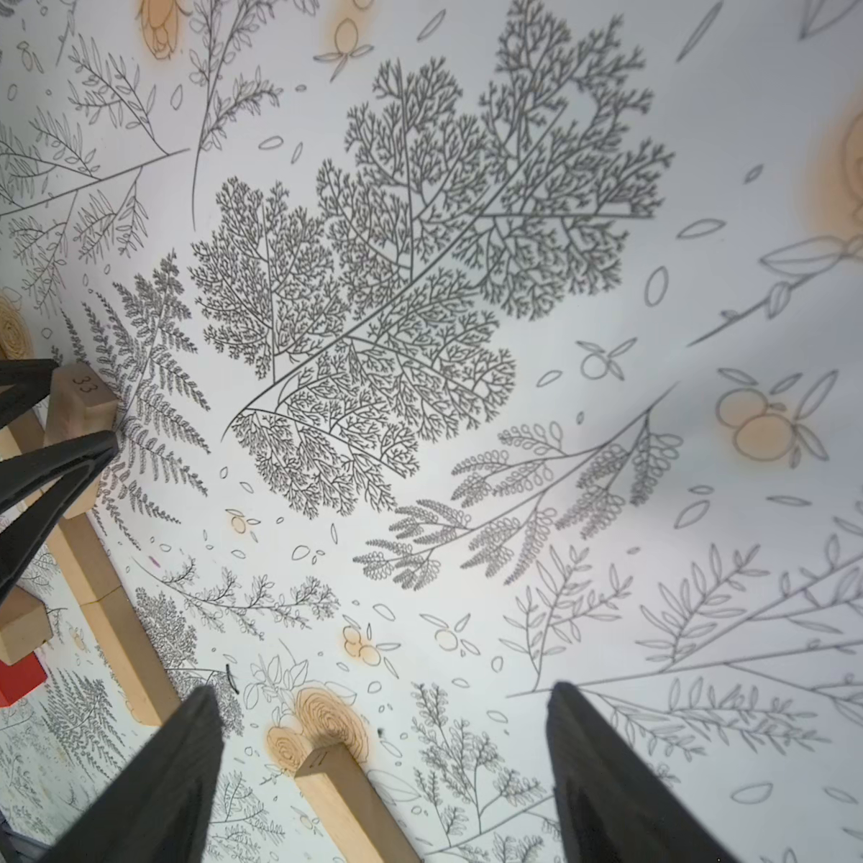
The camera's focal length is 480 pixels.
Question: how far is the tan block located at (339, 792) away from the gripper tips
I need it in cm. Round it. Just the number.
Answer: 14

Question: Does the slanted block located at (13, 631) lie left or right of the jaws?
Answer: left

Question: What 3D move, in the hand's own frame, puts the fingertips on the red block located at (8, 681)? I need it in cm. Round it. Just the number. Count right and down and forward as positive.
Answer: (-28, 23, 18)

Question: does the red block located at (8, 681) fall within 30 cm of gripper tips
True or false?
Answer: false

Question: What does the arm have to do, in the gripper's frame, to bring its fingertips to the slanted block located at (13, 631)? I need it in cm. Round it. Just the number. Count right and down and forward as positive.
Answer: (-25, 17, 17)

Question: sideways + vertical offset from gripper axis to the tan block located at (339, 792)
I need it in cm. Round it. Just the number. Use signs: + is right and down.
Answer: (-2, 13)

